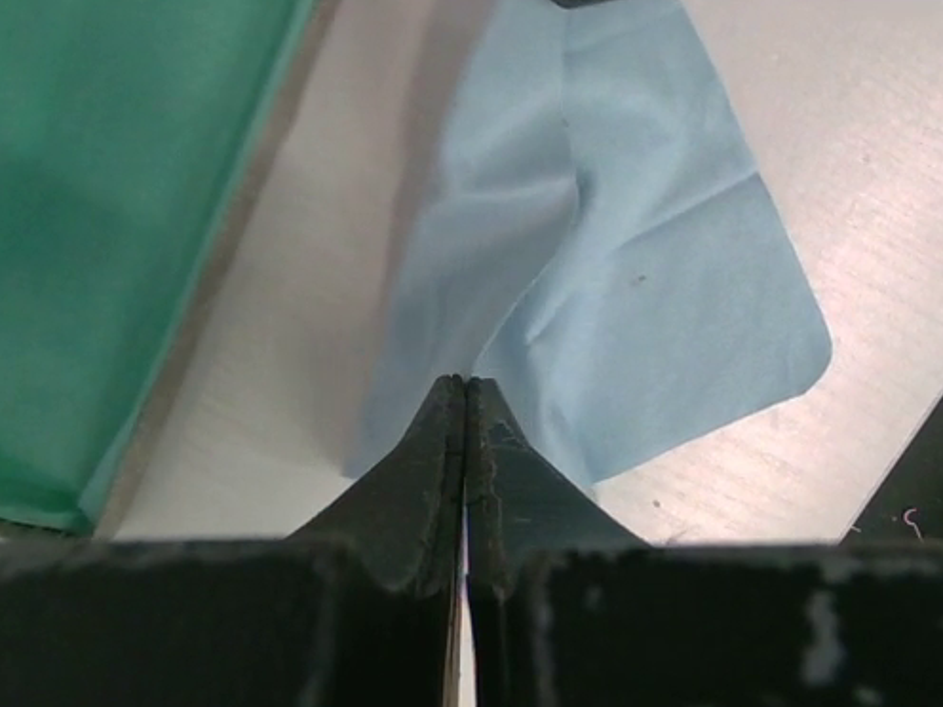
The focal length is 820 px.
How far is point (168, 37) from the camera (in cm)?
19.0
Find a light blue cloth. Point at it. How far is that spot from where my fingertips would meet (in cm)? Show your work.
Where the fingertips would meet: pixel (466, 397), depth ≈ 14.9 cm
Light blue cloth: pixel (603, 284), depth ≈ 19.1 cm
Forward = object depth - fingertip depth = 19.1 - 14.9 = 4.2 cm
Right of the fingertips ≈ 3.1 cm
Down from the fingertips ≈ -2.1 cm
Total distance = √(forward² + right² + down²) = √(4.2² + 3.1² + (-2.1)²) = 5.6 cm
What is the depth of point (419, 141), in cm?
19.0
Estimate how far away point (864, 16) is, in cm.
17.7
